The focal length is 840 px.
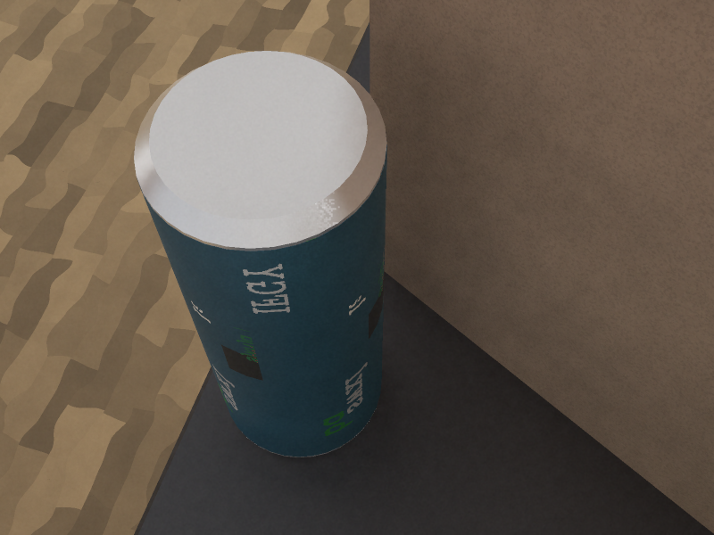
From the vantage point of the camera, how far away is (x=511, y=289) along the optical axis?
0.251 m

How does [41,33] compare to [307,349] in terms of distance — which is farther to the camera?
[41,33]

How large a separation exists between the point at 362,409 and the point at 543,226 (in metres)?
0.084

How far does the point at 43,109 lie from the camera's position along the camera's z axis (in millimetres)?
1195

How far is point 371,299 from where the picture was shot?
208 millimetres

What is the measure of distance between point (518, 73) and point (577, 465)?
0.142m

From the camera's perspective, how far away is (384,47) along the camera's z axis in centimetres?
21.7

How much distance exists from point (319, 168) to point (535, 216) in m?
0.074

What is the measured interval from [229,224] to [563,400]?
15.5 cm

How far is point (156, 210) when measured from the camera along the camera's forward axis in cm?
16.8

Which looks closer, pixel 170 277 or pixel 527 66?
pixel 527 66

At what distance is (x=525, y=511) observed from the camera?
10.42 inches

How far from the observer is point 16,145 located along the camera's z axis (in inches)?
45.70

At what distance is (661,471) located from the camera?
0.846 ft

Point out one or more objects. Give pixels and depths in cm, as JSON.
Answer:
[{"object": "can", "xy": [276, 238], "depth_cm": 16.3}]

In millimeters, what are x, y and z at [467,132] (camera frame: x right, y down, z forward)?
(28, -35, 215)

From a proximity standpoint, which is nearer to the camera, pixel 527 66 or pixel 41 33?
pixel 527 66

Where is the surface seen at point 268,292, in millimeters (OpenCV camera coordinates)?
(-19, 5, 177)
